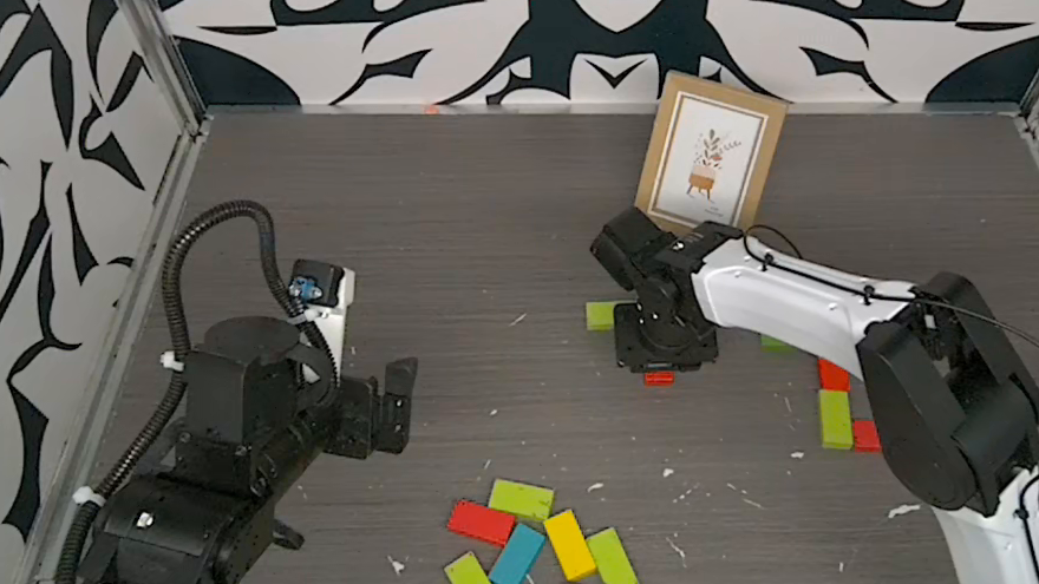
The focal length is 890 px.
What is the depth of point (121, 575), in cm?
48.3
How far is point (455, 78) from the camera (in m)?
1.236
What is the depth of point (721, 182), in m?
1.052
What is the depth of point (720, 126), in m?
1.034
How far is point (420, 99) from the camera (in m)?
1.250
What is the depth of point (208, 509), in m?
0.508
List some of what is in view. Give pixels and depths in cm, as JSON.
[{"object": "lime block", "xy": [537, 502], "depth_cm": 88.0}, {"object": "teal block", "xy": [521, 551], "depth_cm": 85.3}, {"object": "lime block", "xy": [470, 578], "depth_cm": 83.6}]
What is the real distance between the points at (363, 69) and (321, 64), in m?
0.055
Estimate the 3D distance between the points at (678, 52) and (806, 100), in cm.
20.4
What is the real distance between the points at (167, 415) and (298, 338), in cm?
8.8
